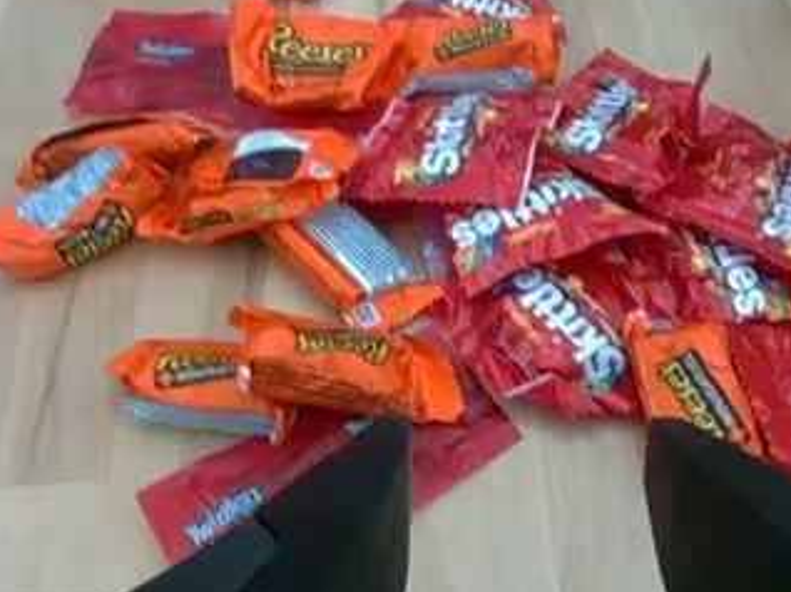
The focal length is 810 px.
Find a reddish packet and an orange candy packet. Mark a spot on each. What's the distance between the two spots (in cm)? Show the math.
Reddish packet: at (448, 150), depth: about 29.7 cm
Orange candy packet: at (322, 366), depth: about 24.7 cm
Offset in the image plane: about 8.4 cm
Depth offset = 29.7 - 24.7 = 5.0 cm
Total distance = sqrt(offset in the image plane^2 + depth offset^2) = sqrt(8.4^2 + 5.0^2) = 9.8 cm
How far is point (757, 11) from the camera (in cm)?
37.5
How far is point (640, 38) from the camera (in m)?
0.37
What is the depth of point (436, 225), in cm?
29.7
